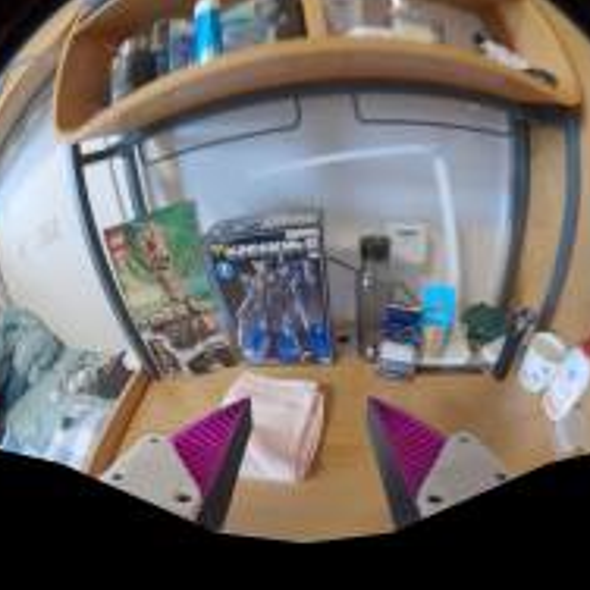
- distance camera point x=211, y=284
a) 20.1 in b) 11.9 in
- a
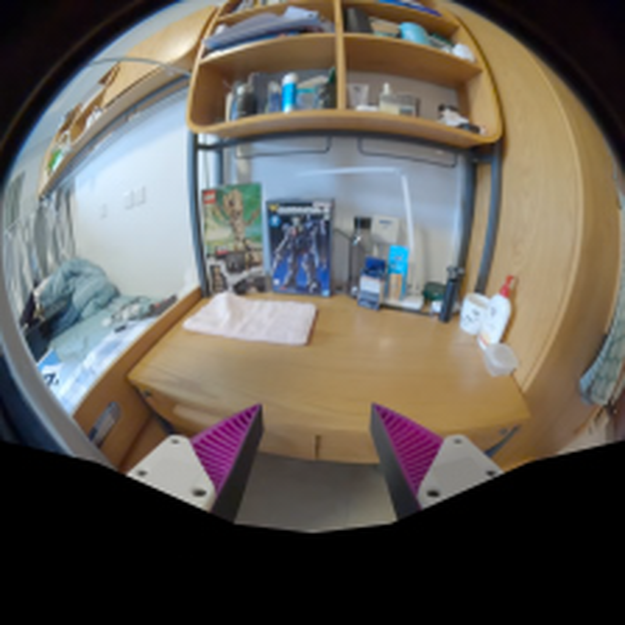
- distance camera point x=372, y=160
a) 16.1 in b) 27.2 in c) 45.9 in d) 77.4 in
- b
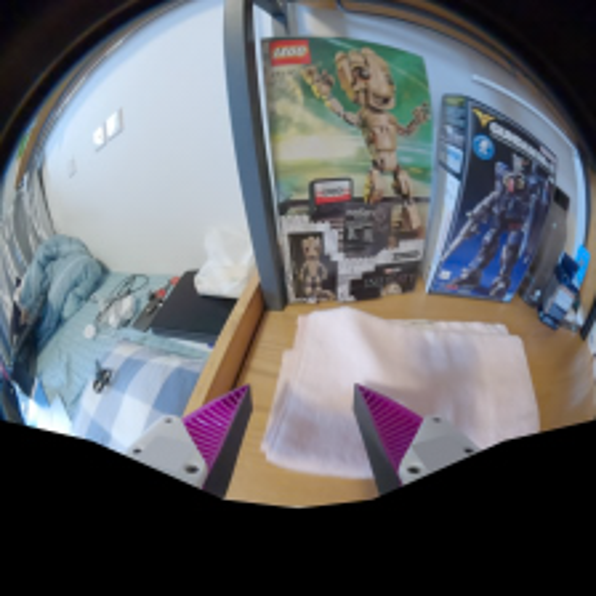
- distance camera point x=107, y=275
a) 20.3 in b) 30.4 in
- b
